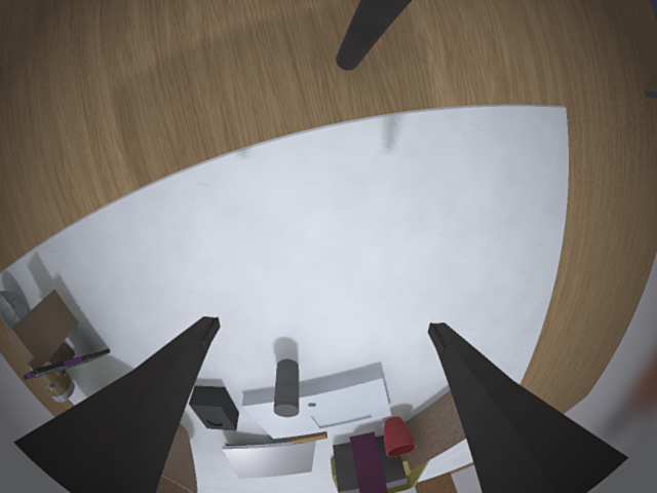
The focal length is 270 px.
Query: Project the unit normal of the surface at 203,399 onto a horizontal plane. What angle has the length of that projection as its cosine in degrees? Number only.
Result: 0
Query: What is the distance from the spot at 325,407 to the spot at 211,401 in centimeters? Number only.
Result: 14.5
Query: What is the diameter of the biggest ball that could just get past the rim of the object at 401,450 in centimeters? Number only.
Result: 4.3
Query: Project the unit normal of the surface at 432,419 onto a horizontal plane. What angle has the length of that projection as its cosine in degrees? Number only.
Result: 0
